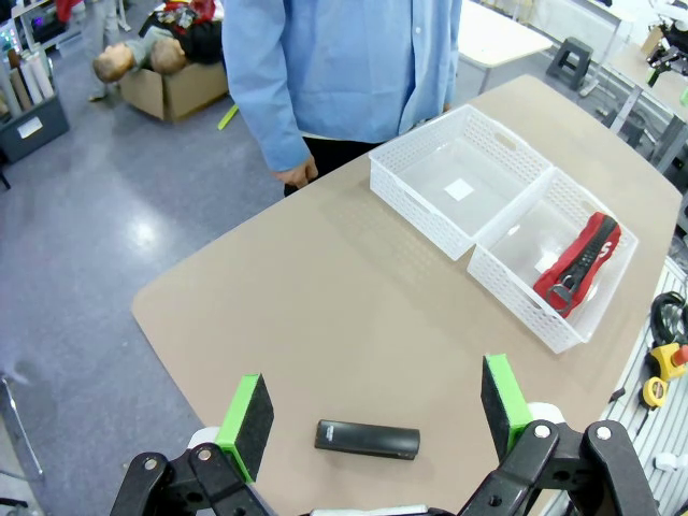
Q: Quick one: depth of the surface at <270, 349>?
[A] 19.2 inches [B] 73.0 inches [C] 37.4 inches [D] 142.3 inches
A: [A] 19.2 inches
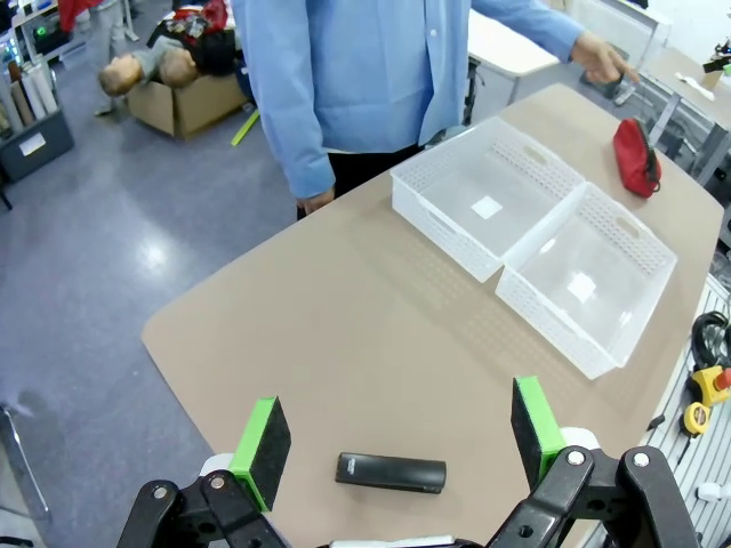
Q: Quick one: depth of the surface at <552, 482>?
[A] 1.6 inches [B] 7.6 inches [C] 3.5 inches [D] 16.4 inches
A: [C] 3.5 inches
